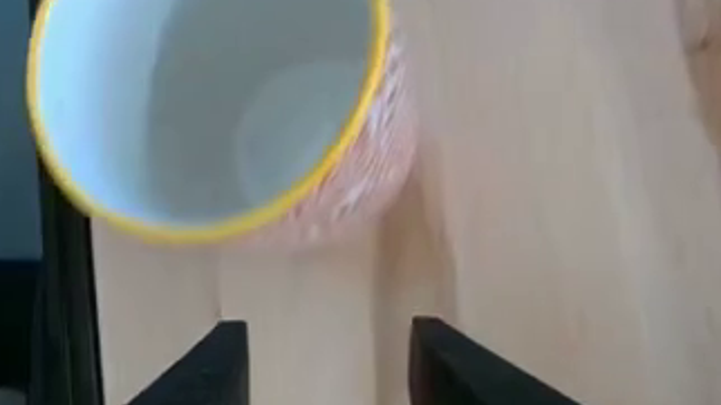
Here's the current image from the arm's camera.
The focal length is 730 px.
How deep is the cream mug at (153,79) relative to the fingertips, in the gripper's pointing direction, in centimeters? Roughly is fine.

9 centimeters

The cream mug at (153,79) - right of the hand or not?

Nope

